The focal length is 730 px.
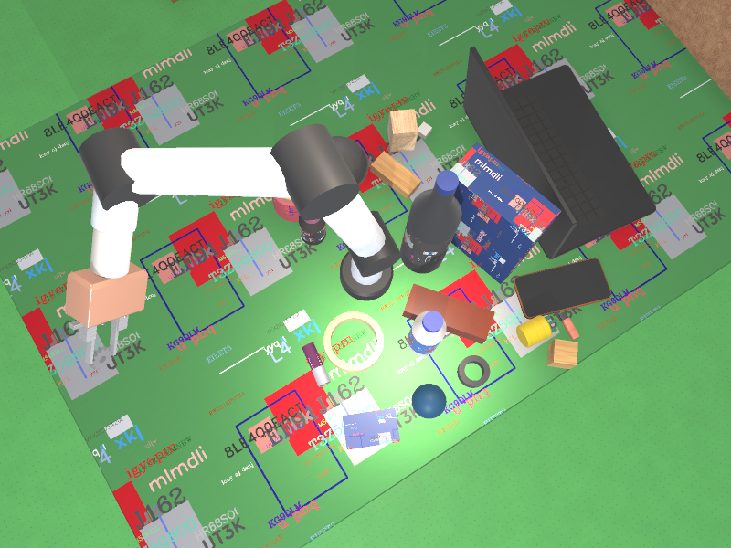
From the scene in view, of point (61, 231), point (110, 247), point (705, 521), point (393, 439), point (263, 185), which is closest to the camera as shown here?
point (263, 185)

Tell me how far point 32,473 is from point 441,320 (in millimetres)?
1268

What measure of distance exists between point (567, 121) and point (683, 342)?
936 mm

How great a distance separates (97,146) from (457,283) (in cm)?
64.0

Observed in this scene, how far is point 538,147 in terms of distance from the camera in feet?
4.29

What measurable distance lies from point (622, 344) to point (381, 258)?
1.16 m

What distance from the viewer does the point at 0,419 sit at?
72.78 inches

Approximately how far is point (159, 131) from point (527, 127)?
66.1cm

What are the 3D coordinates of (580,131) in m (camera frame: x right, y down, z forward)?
(0.389, -0.259, 1.323)

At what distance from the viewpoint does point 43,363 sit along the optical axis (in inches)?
74.56

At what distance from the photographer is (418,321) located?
110.5 cm

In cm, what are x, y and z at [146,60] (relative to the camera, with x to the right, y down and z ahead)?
(-64.7, -63.1, 216.2)

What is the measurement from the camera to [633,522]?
1.83 meters

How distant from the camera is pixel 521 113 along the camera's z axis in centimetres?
132.7

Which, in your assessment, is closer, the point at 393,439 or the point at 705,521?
the point at 393,439

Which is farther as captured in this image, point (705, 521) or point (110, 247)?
point (705, 521)

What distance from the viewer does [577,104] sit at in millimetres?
1338

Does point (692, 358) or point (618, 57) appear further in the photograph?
point (692, 358)

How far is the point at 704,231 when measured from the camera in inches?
50.71

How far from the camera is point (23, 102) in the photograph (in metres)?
2.11

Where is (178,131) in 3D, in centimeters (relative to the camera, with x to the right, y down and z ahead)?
(-33.4, -25.4, 130.5)

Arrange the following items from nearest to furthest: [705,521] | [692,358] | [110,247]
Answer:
[110,247]
[705,521]
[692,358]

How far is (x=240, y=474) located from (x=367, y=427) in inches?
8.30
